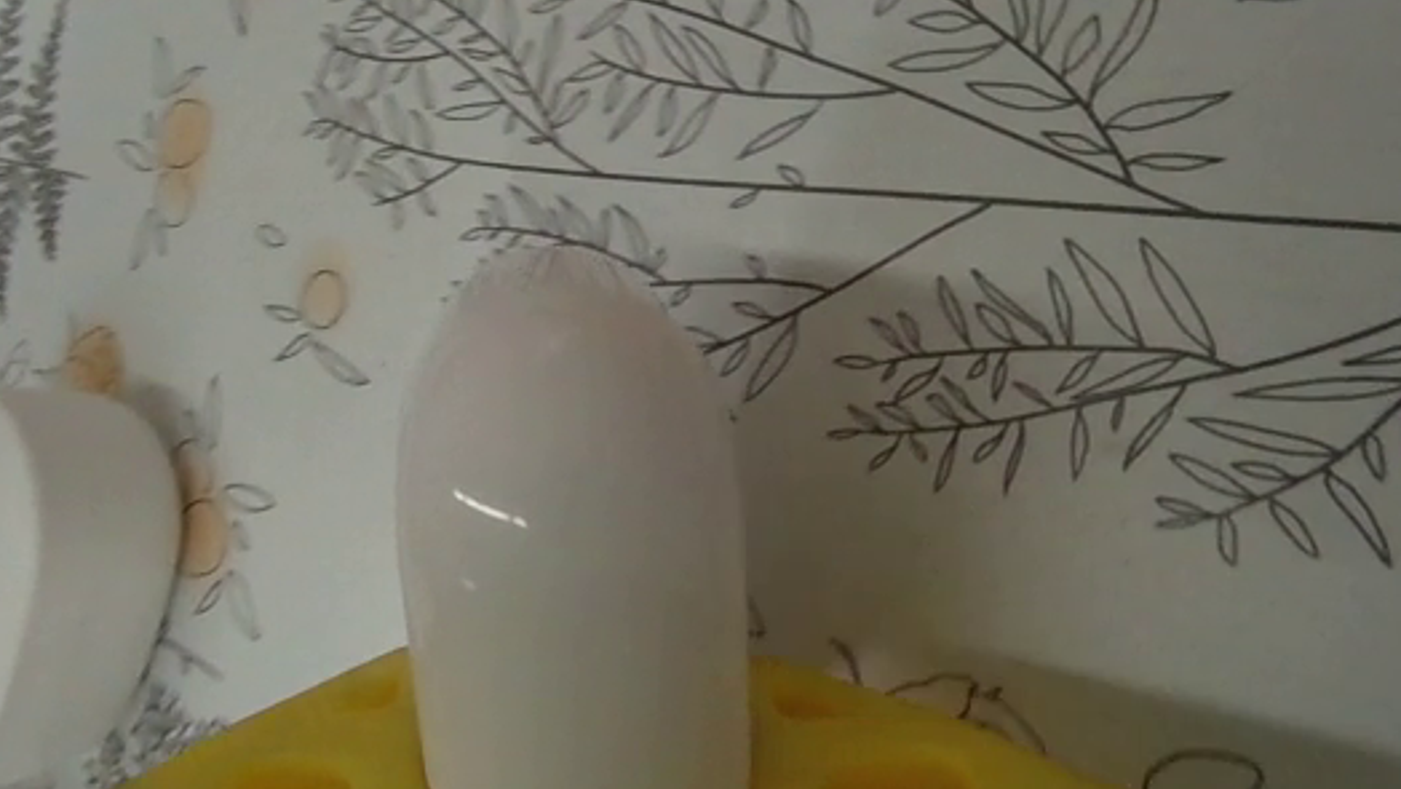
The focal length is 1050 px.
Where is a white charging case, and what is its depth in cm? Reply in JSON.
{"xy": [576, 554], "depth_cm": 5.6}
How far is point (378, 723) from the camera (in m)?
0.08
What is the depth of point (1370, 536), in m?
0.07
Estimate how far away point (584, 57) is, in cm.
11.7
